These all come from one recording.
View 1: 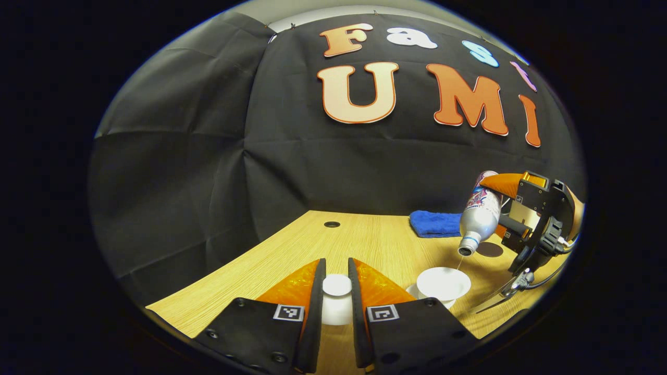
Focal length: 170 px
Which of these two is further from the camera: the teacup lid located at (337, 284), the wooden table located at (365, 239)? The wooden table is the more distant one.
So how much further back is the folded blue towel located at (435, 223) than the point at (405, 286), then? It's 24.3 centimetres farther away.
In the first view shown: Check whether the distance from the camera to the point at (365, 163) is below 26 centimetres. nope
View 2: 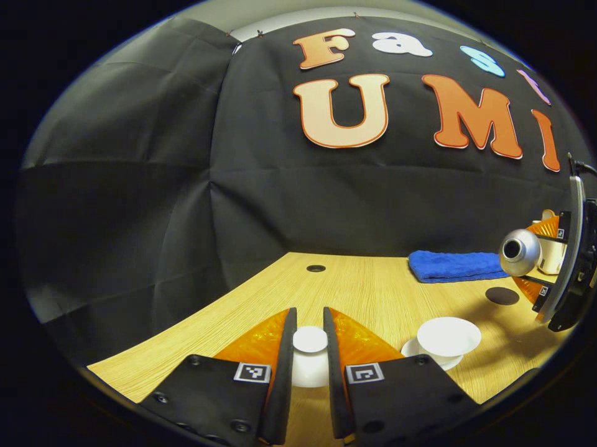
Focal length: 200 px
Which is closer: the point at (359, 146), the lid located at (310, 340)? the lid located at (310, 340)
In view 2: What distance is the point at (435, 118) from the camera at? It's about 41.8 centimetres away.
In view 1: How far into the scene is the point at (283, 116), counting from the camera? Approximately 59.6 centimetres.
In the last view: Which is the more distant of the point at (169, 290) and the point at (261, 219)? The more distant is the point at (261, 219).
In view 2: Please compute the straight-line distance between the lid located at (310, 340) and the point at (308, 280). They're about 41.0 centimetres apart.
